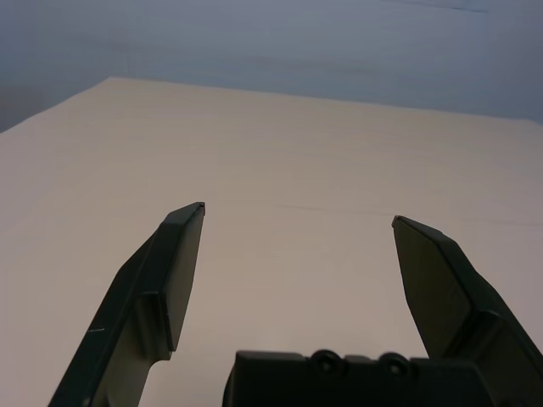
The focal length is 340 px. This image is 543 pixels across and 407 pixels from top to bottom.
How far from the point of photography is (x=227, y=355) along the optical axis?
208mm

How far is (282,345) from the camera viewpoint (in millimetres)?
217
